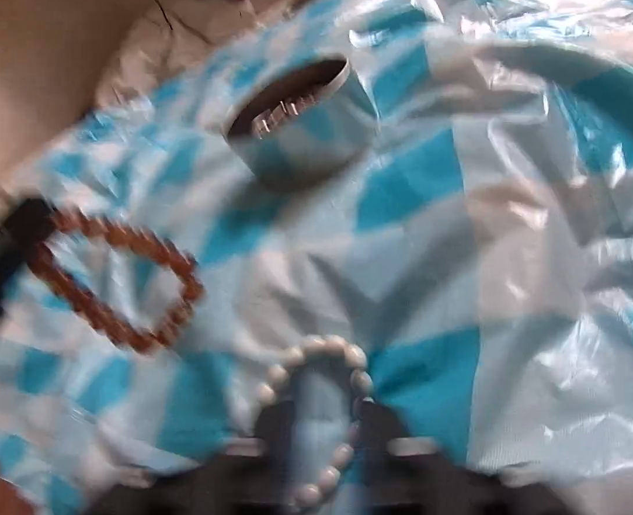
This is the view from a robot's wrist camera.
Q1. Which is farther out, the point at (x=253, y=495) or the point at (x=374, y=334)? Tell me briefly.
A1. The point at (x=374, y=334), by depth.

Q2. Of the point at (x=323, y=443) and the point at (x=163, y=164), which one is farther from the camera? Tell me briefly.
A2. The point at (x=163, y=164).

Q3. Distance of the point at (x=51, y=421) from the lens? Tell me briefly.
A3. I'd estimate 26.0 centimetres.

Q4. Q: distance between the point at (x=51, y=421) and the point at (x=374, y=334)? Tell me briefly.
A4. Around 34.5 centimetres, point to point.

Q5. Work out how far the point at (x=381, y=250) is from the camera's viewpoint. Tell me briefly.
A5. 14.4 centimetres.

